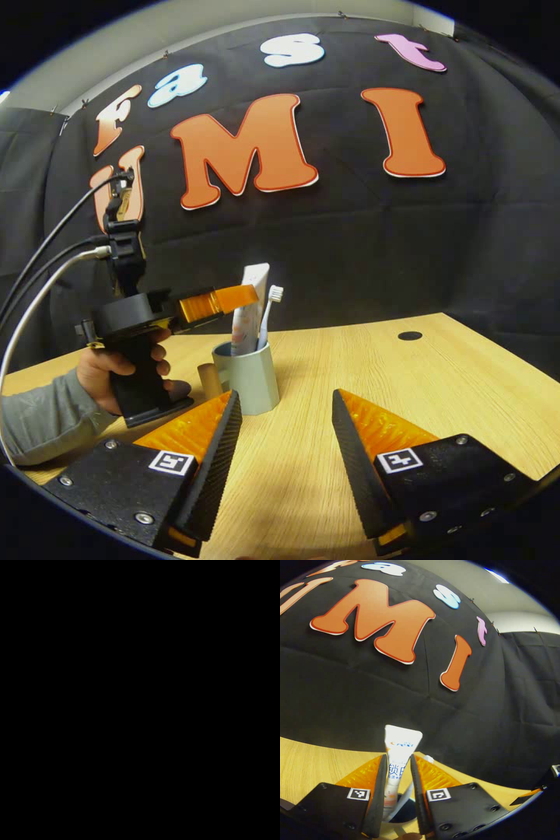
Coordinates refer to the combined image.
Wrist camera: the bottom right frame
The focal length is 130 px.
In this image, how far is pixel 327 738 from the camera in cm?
30.8

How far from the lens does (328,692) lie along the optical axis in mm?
286

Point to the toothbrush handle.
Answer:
[402, 798]

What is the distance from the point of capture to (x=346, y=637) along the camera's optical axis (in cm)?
27.3

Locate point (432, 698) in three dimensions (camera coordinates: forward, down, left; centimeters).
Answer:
(54.3, -0.9, -5.4)

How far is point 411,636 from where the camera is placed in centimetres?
39.8

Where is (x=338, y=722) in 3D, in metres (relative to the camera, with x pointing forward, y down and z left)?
(0.322, 0.080, 0.253)

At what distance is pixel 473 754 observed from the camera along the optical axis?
0.622 meters

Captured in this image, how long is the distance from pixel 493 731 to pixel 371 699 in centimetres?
66.3

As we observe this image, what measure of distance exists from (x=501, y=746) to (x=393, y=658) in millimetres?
797

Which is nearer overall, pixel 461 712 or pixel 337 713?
pixel 337 713

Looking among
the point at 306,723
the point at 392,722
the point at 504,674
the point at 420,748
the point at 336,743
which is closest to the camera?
the point at 306,723

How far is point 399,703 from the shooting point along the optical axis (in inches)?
17.65

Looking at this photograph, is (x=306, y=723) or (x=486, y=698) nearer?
(x=306, y=723)

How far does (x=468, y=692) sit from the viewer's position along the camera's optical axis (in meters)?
0.689

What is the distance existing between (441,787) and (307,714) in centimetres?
39.1

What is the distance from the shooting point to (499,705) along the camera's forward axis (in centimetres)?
63.6

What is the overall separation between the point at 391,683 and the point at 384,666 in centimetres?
6.7

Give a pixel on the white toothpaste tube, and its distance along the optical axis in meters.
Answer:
[401,742], 0.134 meters
